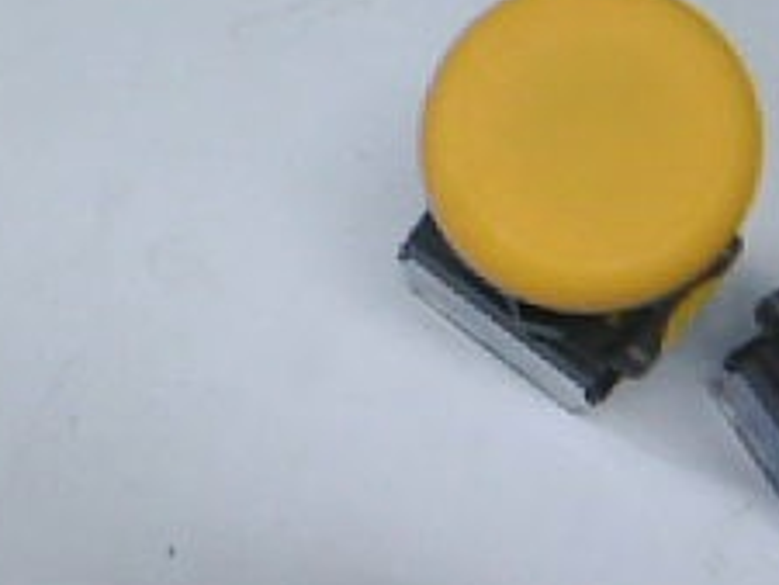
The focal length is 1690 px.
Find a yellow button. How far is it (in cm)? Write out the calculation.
Position in the image: (590, 109)
Edges: (424, 143), (759, 143)
Size in pixels = 759 - 424 = 335 px
True size ≈ 3.7 cm
Depth = focal length * true size / size in pixels = 1690 * 3.7 / 335 = 18.7 cm
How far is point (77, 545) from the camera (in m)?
0.255
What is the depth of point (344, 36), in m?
0.265
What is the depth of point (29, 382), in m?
0.257
